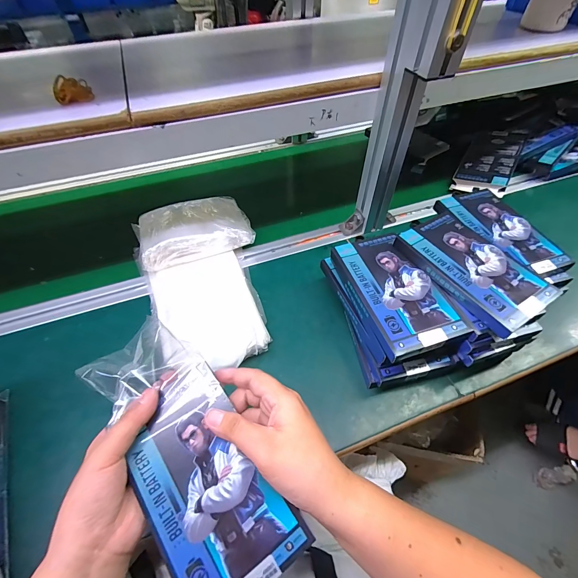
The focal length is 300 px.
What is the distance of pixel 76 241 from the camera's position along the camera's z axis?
0.855 meters

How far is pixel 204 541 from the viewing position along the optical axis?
0.220 metres

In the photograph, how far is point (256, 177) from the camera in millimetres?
763

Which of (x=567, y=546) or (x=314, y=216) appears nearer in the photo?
(x=314, y=216)

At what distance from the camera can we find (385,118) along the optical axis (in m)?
0.397

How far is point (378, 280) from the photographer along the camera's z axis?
366 mm

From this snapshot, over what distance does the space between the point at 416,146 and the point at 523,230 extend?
0.334 m

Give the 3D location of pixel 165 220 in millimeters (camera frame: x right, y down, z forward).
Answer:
(-199, -109, 486)

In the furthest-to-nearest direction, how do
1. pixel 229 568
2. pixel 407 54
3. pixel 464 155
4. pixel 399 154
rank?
pixel 464 155
pixel 399 154
pixel 407 54
pixel 229 568

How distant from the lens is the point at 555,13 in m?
0.465

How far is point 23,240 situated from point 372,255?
0.785 m

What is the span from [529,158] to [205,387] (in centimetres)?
76.5

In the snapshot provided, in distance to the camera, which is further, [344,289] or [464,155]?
[464,155]

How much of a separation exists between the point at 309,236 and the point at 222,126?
412mm

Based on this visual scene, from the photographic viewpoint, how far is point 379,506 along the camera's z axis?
0.224 m

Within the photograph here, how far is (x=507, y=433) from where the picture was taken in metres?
0.965

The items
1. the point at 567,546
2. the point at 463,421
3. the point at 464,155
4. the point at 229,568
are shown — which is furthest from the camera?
the point at 567,546

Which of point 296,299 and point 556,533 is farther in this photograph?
point 556,533

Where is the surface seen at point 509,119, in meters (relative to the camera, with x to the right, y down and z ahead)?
(0.507, -0.389, 0.694)

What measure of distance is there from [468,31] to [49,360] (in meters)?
0.623

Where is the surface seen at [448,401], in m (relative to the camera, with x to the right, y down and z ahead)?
(0.194, 0.137, 0.366)

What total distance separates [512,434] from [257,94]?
118.8cm

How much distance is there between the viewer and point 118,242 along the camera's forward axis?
3.379 feet
